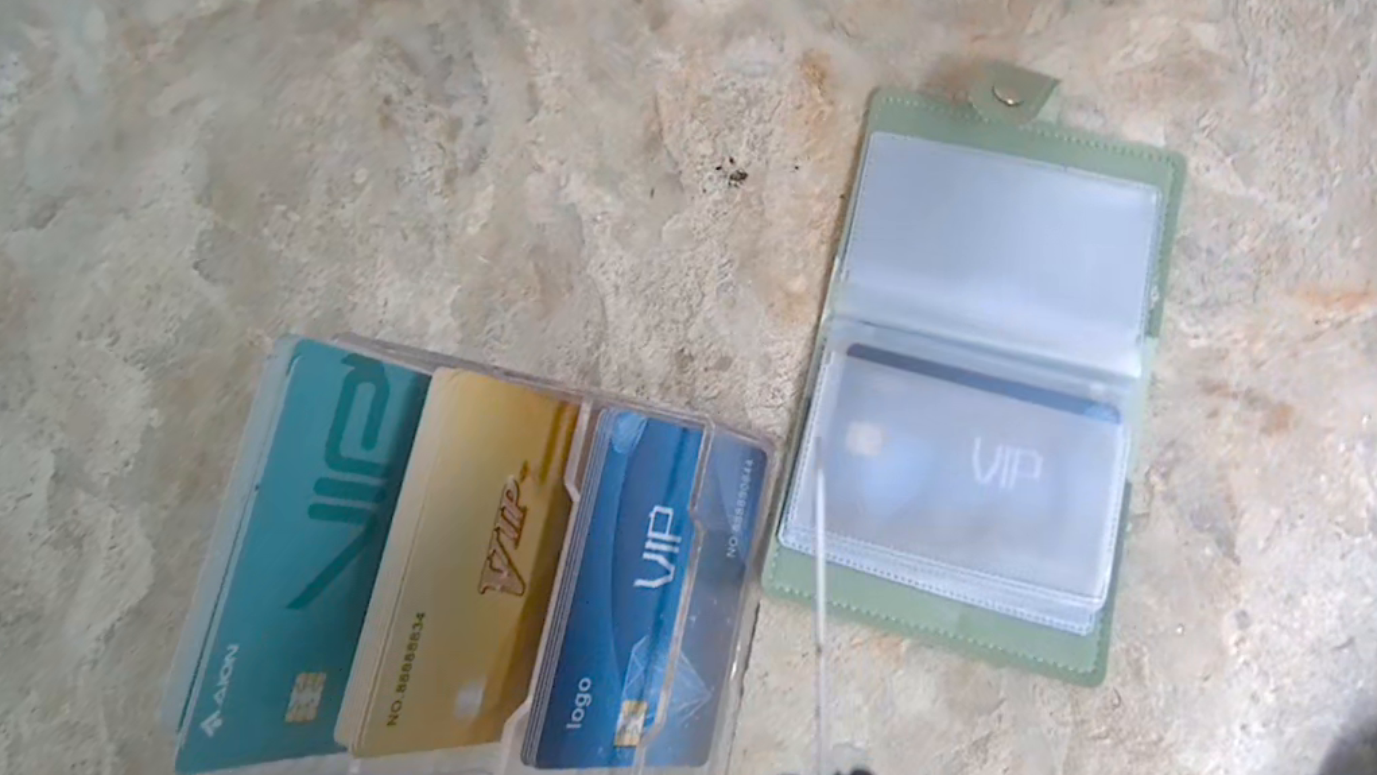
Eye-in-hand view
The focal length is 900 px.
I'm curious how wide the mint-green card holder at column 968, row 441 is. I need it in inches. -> Approximately 4.0 inches.
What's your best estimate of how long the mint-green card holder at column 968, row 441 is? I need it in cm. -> 17.2 centimeters end to end.
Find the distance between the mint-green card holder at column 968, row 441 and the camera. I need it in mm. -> Somewhere near 274 millimeters.
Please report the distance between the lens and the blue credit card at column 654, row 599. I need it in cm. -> Its depth is about 24.8 centimeters.
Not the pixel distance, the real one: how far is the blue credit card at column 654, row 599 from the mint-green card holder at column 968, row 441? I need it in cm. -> Just about 10.1 centimeters.
